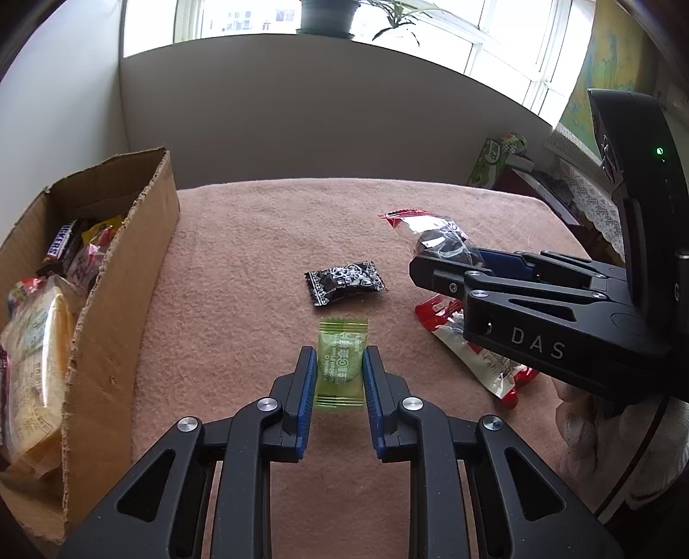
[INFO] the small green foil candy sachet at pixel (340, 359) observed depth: 12.0 centimetres.
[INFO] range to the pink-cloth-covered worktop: 19.3 centimetres.
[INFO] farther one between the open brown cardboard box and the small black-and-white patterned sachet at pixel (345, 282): The small black-and-white patterned sachet.
